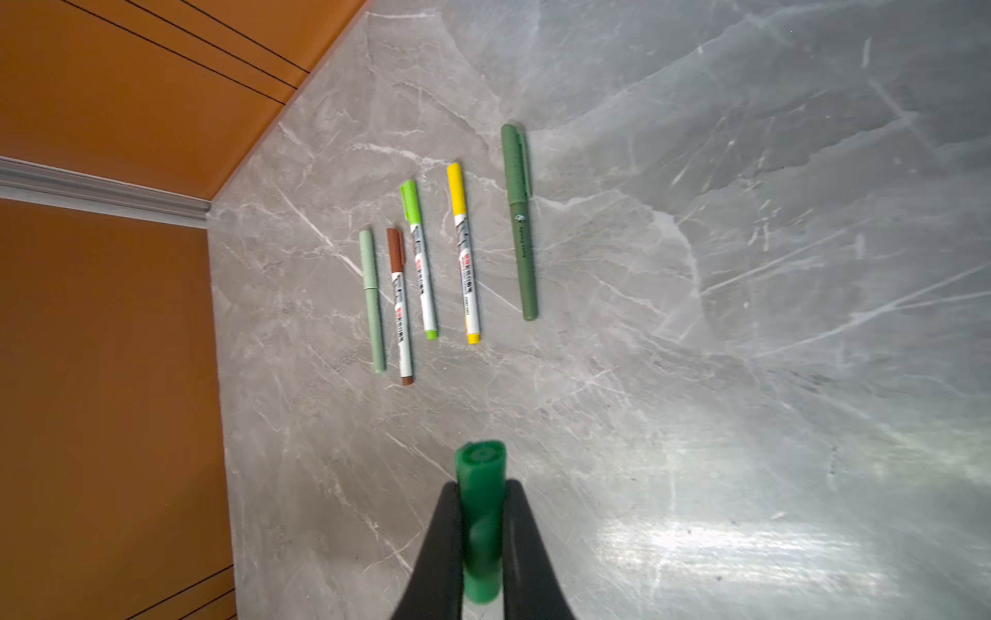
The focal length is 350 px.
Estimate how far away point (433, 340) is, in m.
0.317
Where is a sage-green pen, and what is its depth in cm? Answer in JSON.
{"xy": [369, 272], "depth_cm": 36.3}
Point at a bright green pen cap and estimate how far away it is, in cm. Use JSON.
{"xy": [411, 205], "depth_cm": 32.6}
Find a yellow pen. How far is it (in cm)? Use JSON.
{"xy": [473, 330], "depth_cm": 28.0}
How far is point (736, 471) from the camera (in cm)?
18.6
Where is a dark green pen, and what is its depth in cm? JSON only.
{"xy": [514, 147], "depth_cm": 26.1}
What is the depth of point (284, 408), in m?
0.476
